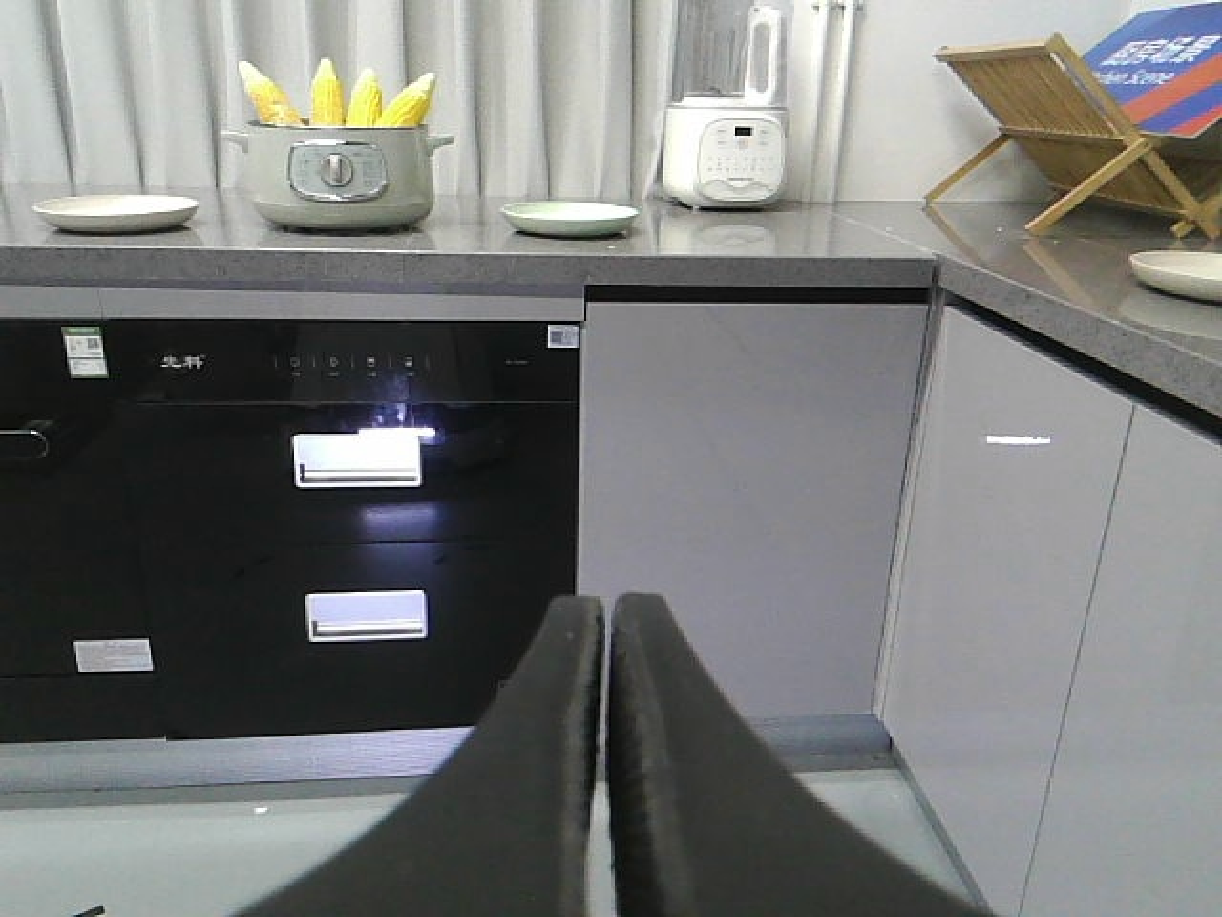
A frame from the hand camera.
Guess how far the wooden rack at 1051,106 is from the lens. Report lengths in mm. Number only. 1466
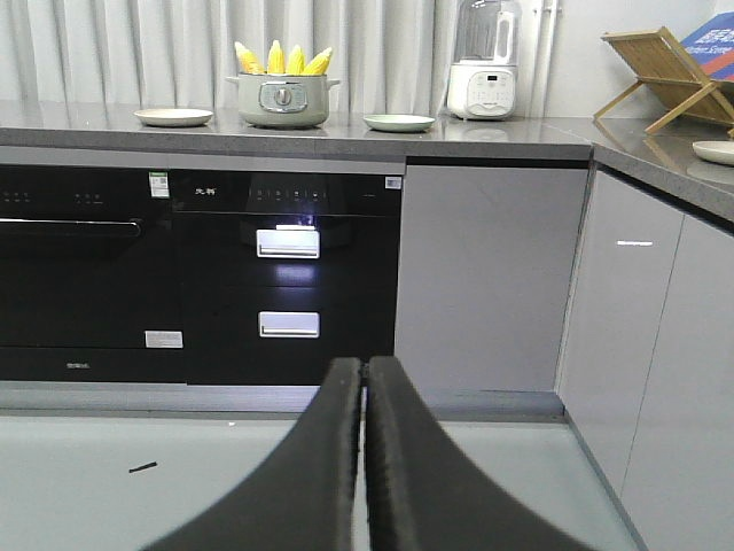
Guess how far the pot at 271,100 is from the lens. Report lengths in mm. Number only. 1430
